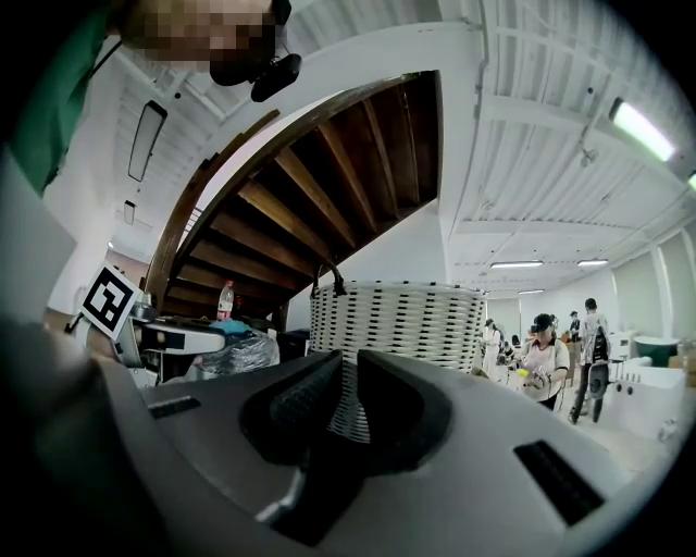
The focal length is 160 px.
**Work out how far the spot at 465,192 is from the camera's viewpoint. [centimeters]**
Depth: 128.0 centimeters.

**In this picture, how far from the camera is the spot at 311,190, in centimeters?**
About 101.3 centimeters.

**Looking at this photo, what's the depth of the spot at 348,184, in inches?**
Somewhere near 42.7 inches.

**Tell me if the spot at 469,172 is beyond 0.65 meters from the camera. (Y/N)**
Y

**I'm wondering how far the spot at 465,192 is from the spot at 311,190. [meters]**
The distance is about 1.399 meters.

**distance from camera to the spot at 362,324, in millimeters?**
Estimated at 242 millimeters.

